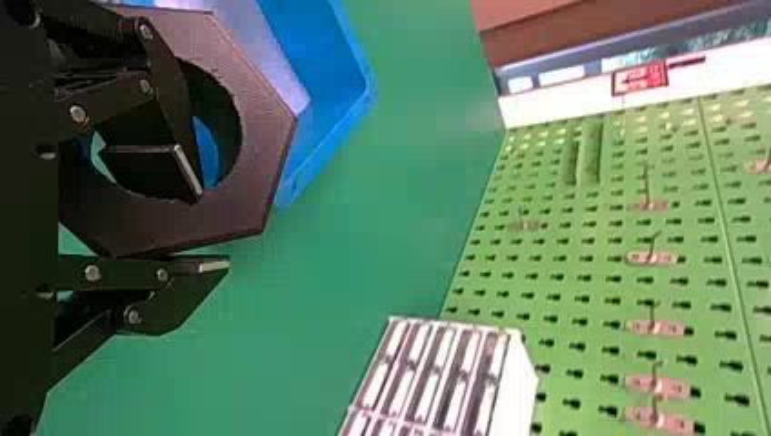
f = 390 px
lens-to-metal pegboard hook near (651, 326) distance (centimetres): 64.0
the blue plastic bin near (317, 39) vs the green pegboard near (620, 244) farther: green pegboard
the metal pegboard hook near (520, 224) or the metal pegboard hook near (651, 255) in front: metal pegboard hook near (651, 255)
